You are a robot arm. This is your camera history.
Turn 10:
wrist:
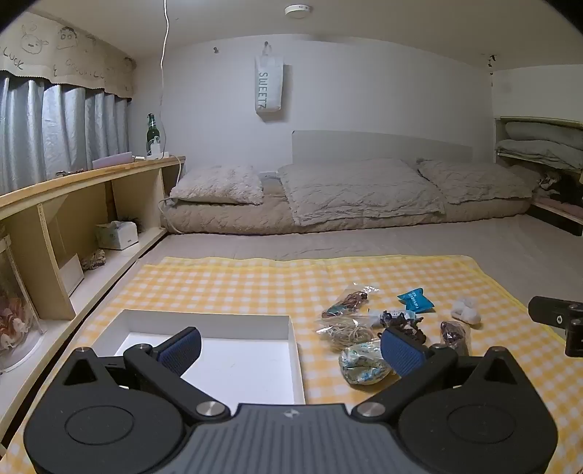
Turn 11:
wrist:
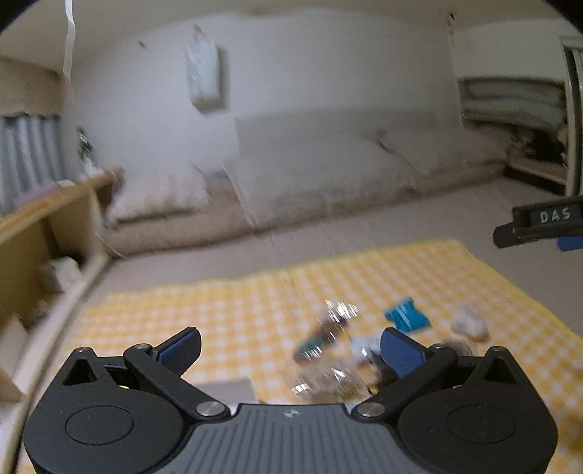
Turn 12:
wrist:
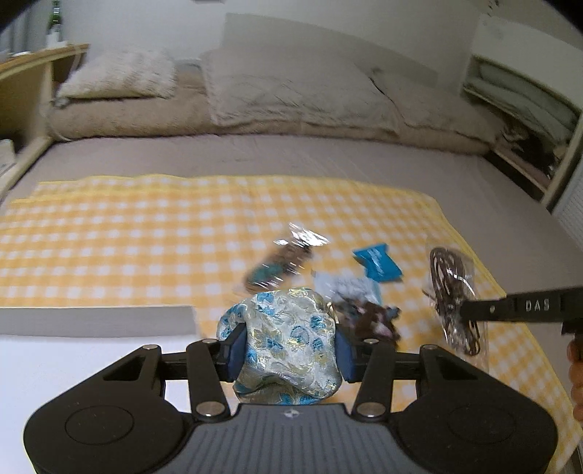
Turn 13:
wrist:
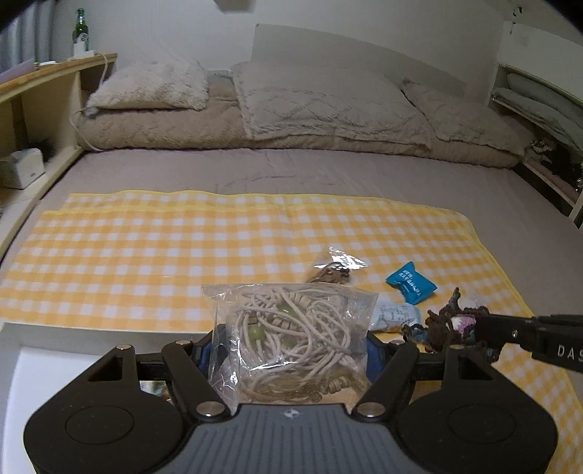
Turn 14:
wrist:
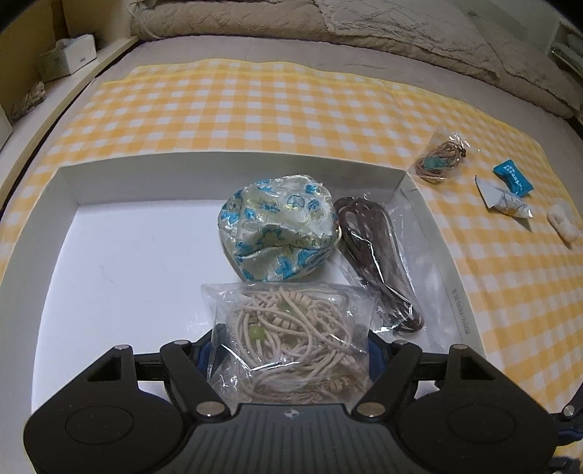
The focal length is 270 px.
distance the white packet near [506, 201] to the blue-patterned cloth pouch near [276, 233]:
32.1 centimetres
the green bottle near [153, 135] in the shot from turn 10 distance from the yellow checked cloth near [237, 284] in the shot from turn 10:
102.2 centimetres
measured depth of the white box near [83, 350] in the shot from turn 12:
22.3 centimetres
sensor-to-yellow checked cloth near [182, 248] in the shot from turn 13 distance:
41.1 centimetres
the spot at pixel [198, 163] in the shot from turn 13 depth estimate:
63.8 centimetres
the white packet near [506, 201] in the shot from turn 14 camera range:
27.0 centimetres
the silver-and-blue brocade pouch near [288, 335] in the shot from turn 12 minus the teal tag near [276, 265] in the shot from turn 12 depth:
-24.4 centimetres
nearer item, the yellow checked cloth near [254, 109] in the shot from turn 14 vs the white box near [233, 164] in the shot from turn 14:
the white box
